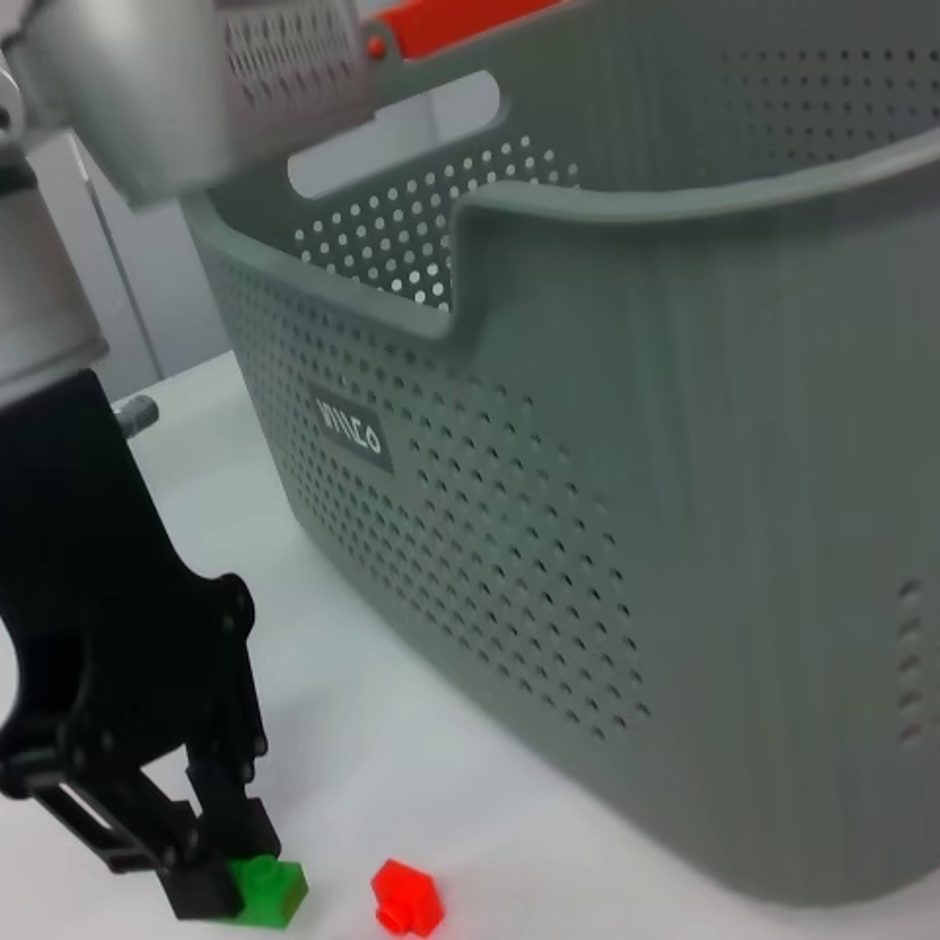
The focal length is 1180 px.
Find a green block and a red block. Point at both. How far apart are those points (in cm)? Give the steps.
Green block: pixel (271, 888), depth ≈ 33.7 cm
Red block: pixel (406, 897), depth ≈ 32.8 cm
Difference in the image plane ≈ 3.8 cm
Depth difference = 33.7 − 32.8 = 0.9 cm
Straight-line distance = √(difference in the image plane² + depth difference²) = √(3.8² + 0.9²) = 3.9 cm
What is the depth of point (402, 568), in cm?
39.7
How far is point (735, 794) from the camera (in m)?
0.282
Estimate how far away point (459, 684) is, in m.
0.404
